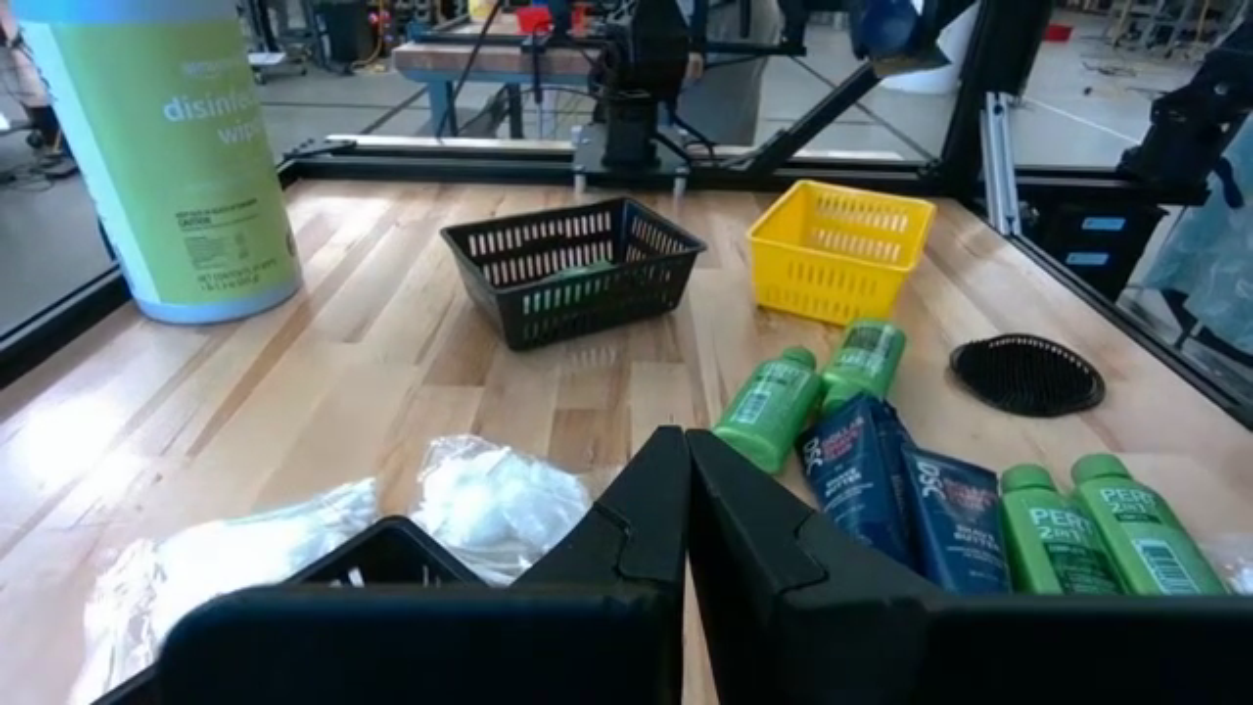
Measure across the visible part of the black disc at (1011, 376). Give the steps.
Actual size ≈ 9.3 cm
Endpoints: (956, 376), (1101, 376)
Apparent size = 1101 - 956 = 145 px
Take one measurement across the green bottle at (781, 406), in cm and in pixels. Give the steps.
Actual size ≈ 3.6 cm
Endpoints: (748, 382), (803, 423)
Apparent size = √((803 - 748)² + (423 - 382)²) = 69 px
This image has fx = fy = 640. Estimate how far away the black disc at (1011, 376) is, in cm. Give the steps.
Depth = focal length · actual size / apparent size = 640 · 9.3 / 145 = 41.0 cm
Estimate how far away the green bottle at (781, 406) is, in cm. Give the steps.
Depth = focal length · actual size / apparent size = 640 · 3.6 / 69 = 33.4 cm
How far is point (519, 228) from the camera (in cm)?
46.7
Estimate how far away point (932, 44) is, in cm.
33.2
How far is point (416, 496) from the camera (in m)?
0.30
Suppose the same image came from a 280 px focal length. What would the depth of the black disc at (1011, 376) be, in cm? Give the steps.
Depth = focal length · actual size / apparent size = 280 · 9.3 / 145 = 18.0 cm
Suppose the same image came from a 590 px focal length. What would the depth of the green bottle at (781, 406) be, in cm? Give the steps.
Depth = focal length · actual size / apparent size = 590 · 3.6 / 69 = 30.8 cm
